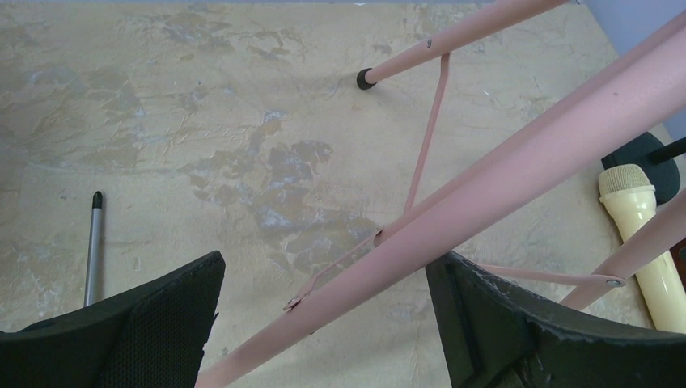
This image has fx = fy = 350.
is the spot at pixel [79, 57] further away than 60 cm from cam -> No
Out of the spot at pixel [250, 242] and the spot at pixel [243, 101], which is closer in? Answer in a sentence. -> Measured from the camera, the closer of the spot at pixel [250, 242] and the spot at pixel [243, 101] is the spot at pixel [250, 242].
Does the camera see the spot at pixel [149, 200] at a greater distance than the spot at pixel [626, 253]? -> Yes
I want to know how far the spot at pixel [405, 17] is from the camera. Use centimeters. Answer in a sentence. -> The image puts the spot at pixel [405, 17] at a depth of 42.6 cm.
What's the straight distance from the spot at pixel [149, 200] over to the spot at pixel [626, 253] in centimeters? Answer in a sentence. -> From the spot at pixel [149, 200] to the spot at pixel [626, 253] it is 31.2 cm.
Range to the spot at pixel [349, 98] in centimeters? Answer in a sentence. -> The range from the camera to the spot at pixel [349, 98] is 35.7 cm.
